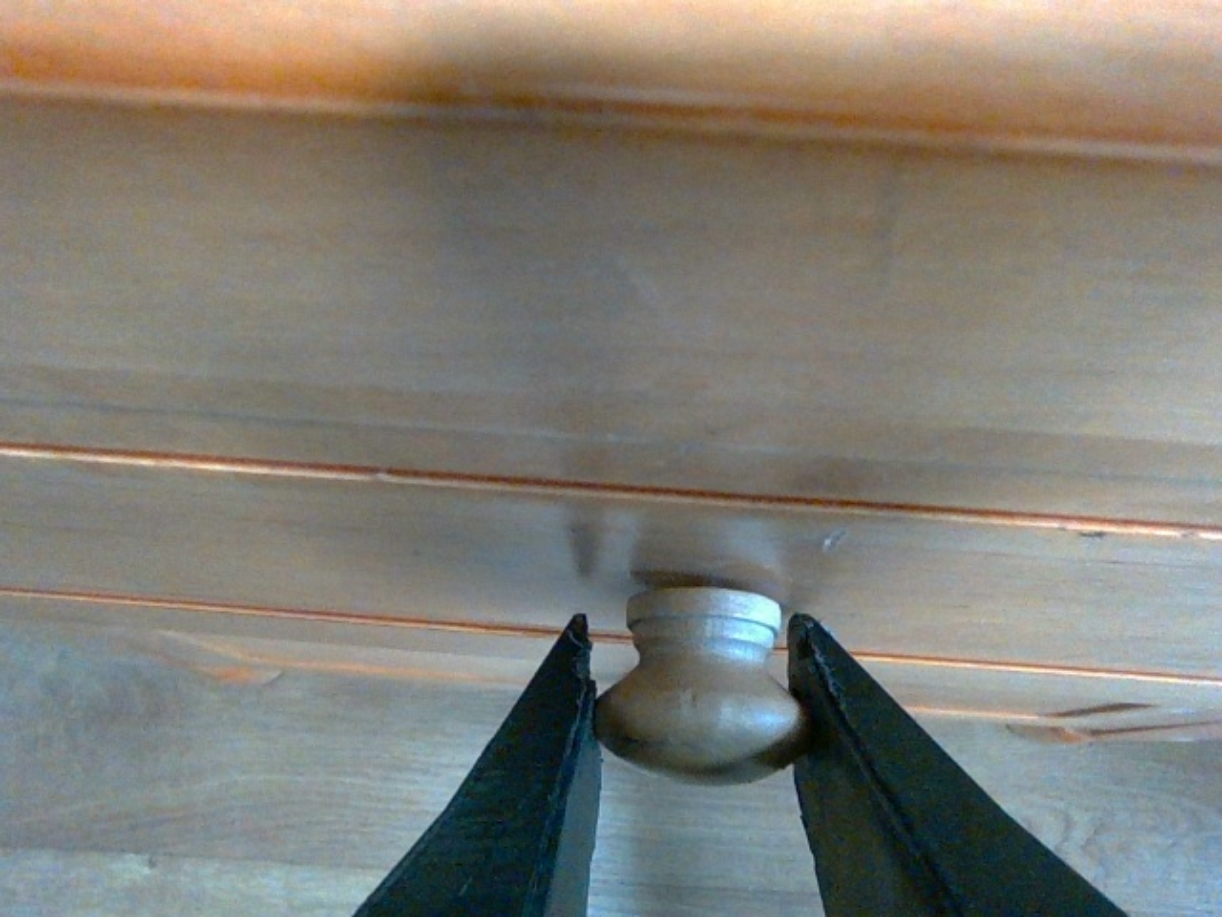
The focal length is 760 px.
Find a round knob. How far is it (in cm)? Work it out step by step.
Location: (703, 684)
Endpoints: (684, 778), (742, 590)
Span in pixels = √((742 - 684)² + (778 - 590)²) = 197 px
True span ≈ 2.1 cm
Depth = focal length · true span / span in pixels = 760 · 2.1 / 197 = 8.1 cm
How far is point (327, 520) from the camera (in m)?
0.075
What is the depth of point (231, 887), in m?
0.372
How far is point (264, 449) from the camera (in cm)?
6.2
